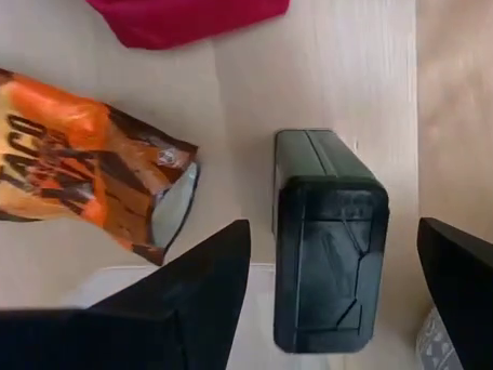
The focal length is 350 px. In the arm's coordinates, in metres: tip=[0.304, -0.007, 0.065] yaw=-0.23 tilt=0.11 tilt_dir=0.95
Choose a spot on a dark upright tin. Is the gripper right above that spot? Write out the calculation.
Dark upright tin: at (323, 235)
Going straight down, the gripper lands at: (333, 232)
Offset right in the image: about -0.005 m
Offset up in the image: about 0.005 m
Image right, in the arm's axes = (cos(yaw), sin(yaw)) = (cos(-0.23), sin(-0.23)) = (0.974, -0.228)
Image up, in the arm's axes = (-sin(yaw), cos(yaw)) = (0.228, 0.974)
Move = offset right * image right + offset up * image up = -0.005 * (0.974, -0.228) + 0.005 * (0.228, 0.974) = (-0.004, 0.006) m
Goal = tip + move = (0.304, -0.007) + (-0.004, 0.006) = (0.300, -0.001) m
Length of the move = sqrt((-0.004)^2 + 0.006^2) = 0.007 m
Lined up (within 0.02 m)? 0.007 < 0.02, so yes
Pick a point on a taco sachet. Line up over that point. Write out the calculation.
Taco sachet: at (58, 159)
Going straight down, the gripper lands at: (333, 232)
Offset right in the image: about -0.113 m
Offset up in the image: about 0.014 m
Image right, in the arm's axes = (cos(yaw), sin(yaw)) = (cos(-0.23), sin(-0.23)) = (0.974, -0.228)
Image up, in the arm's axes = (-sin(yaw), cos(yaw)) = (0.228, 0.974)
Move = offset right * image right + offset up * image up = -0.113 * (0.974, -0.228) + 0.014 * (0.228, 0.974) = (-0.107, 0.039) m
Goal = tip + move = (0.304, -0.007) + (-0.107, 0.039) = (0.197, 0.032) m
Length of the move = sqrt((-0.107)^2 + 0.039^2) = 0.114 m
Lined up before the move (within 0.02 m)? 0.114 >= 0.02, so no
